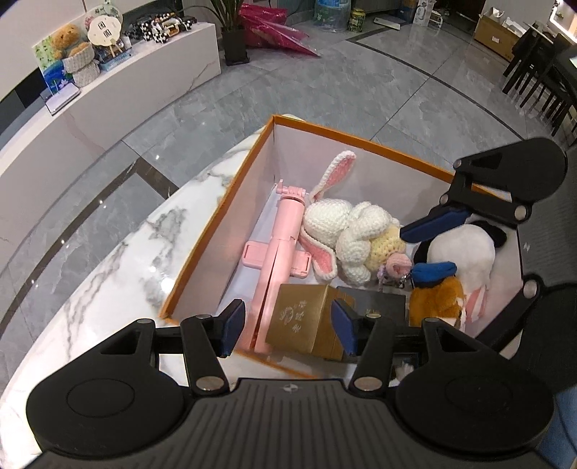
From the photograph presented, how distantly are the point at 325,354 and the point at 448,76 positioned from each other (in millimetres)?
1800

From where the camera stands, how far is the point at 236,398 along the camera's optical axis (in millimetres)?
54

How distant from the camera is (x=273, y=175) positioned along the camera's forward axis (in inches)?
11.27

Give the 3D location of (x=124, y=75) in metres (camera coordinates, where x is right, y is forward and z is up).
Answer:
(-0.620, 0.715, 0.615)

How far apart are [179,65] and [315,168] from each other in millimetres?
1024

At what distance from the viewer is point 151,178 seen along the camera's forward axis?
2.610 ft

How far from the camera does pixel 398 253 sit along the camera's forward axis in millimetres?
232

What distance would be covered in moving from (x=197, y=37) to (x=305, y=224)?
108.1 centimetres

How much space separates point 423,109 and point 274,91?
68.0 centimetres

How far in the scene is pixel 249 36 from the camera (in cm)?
110.4

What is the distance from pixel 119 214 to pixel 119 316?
61.9cm

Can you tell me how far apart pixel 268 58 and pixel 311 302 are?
137.5 cm

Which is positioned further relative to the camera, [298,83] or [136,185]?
[298,83]

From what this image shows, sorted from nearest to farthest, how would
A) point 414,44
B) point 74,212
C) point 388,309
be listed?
point 388,309 → point 74,212 → point 414,44

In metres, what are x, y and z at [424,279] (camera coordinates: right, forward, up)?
(0.114, 0.210, -0.033)

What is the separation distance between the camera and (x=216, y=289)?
237 millimetres

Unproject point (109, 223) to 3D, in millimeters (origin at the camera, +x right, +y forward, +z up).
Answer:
(-580, 717, 56)

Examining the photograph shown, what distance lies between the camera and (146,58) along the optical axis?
0.737m

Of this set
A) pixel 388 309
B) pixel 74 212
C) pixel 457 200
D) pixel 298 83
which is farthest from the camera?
pixel 298 83

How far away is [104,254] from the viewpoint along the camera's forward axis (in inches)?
26.45

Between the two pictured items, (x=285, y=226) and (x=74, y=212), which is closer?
(x=285, y=226)

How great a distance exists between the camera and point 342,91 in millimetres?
1035

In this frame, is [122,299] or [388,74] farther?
[388,74]
